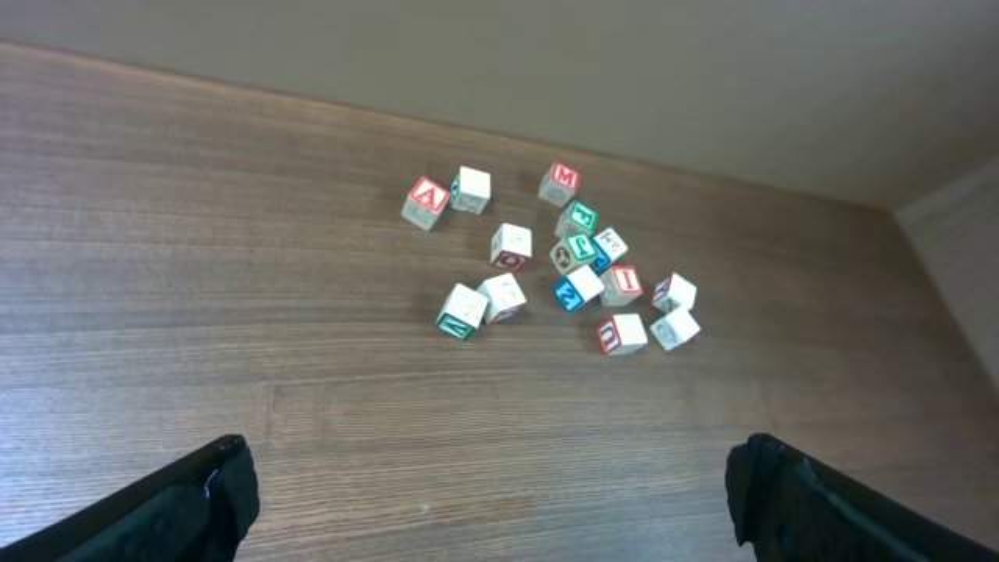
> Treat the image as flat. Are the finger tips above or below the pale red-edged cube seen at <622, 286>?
In the image, the finger tips are below the pale red-edged cube seen at <622, 286>.
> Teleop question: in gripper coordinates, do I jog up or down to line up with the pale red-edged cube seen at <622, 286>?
Move down.
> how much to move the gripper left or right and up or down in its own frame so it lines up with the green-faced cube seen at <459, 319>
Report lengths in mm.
The gripper should go 32 mm left and 132 mm down.
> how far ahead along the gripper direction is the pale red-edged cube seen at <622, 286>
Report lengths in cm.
Roughly 36.6 cm ahead of the tips.
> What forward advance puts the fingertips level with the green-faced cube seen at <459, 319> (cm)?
Approximately 27.8 cm.
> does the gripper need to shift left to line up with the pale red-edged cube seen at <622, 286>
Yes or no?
No.
